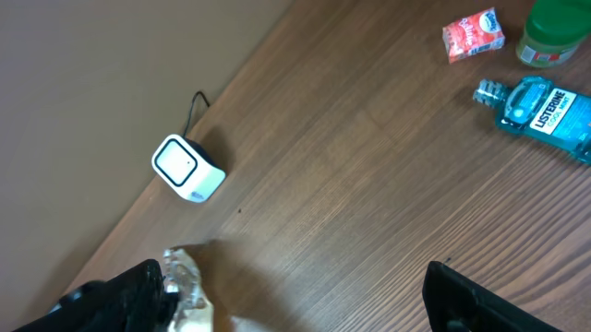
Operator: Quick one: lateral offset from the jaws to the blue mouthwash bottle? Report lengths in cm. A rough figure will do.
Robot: 32 cm to the right
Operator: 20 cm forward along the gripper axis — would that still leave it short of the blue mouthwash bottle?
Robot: yep
